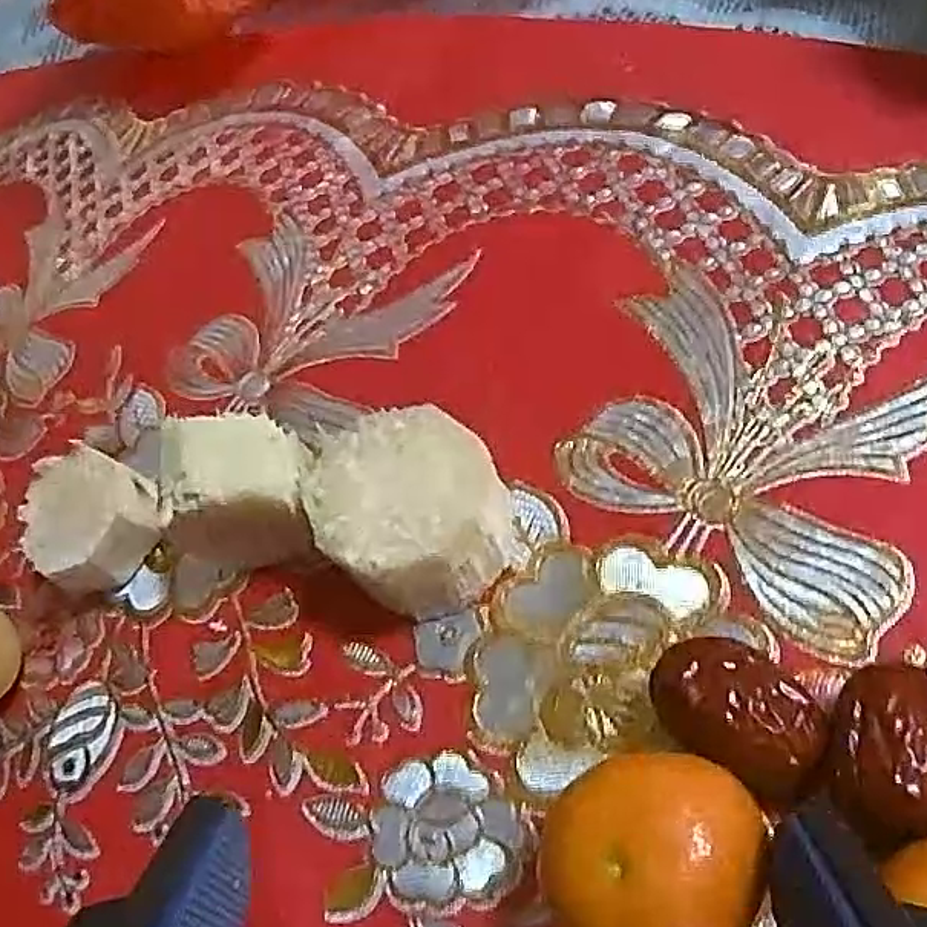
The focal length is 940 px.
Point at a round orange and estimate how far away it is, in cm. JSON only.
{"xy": [653, 854], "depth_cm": 11.5}
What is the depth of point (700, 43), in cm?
21.2
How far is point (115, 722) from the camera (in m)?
0.18
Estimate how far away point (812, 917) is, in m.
0.10
